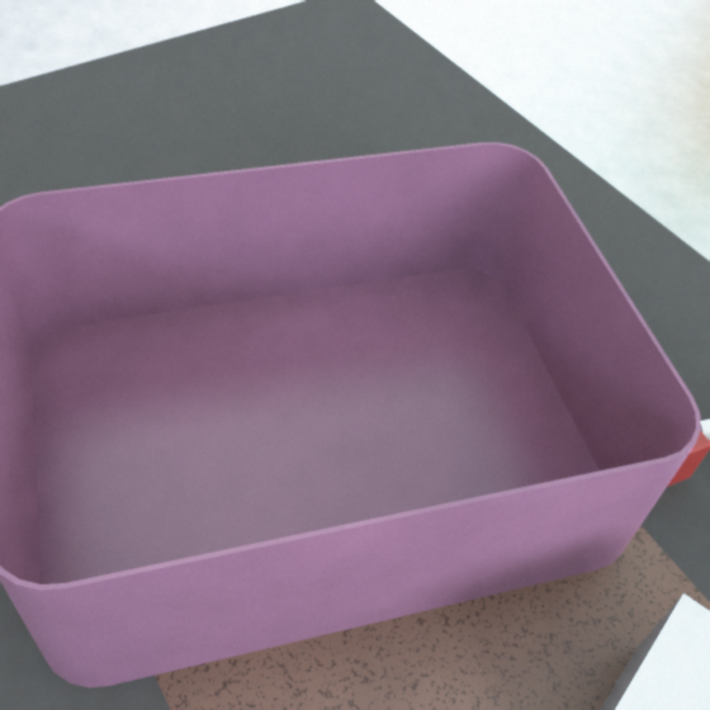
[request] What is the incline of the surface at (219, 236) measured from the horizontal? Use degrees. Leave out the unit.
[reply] 90
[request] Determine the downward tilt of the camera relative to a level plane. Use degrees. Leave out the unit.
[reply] 50
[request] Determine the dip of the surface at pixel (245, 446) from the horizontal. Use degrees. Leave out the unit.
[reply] 0
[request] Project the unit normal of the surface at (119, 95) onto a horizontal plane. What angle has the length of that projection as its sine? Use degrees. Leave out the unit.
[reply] 0
